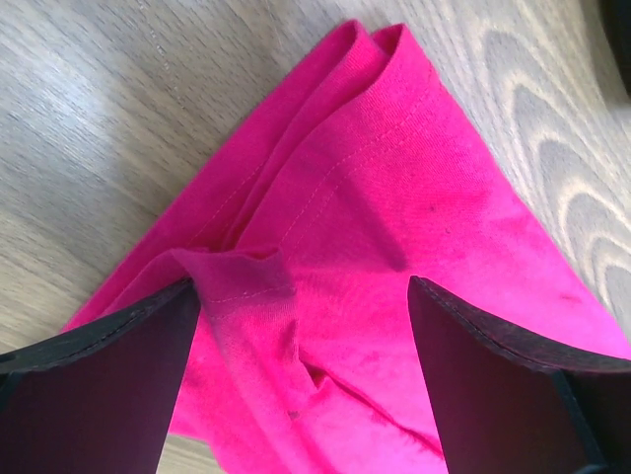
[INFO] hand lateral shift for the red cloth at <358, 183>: right 20 mm
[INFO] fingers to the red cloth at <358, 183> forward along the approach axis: 21 mm
